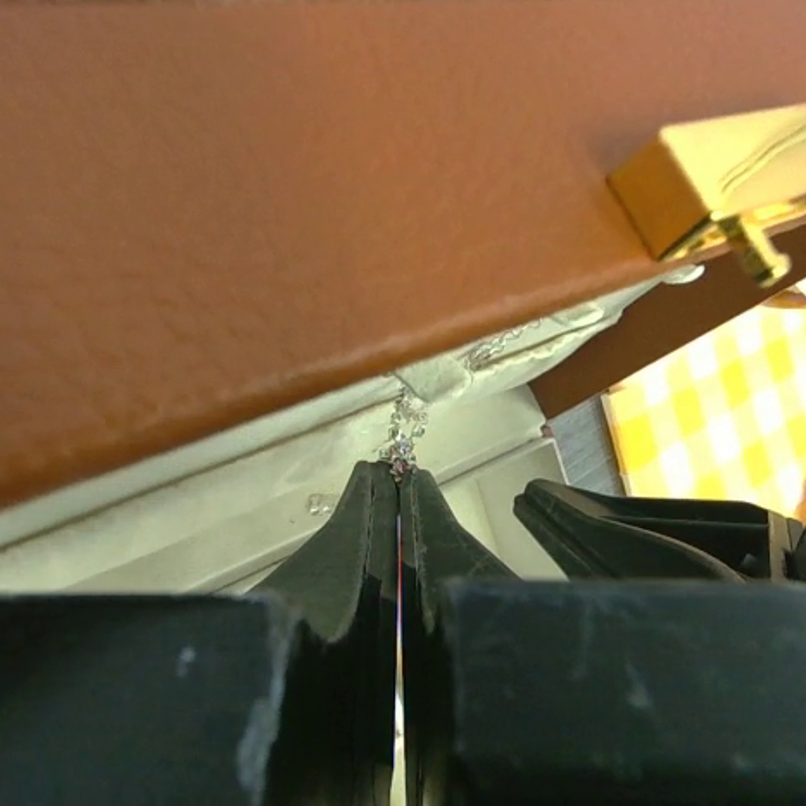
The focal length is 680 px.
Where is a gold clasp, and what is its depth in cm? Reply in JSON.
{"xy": [713, 183], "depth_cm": 5.3}
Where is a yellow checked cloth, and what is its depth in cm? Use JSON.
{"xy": [763, 409], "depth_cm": 42.7}
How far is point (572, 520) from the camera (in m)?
0.223
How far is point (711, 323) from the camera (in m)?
0.196
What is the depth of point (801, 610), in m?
0.034
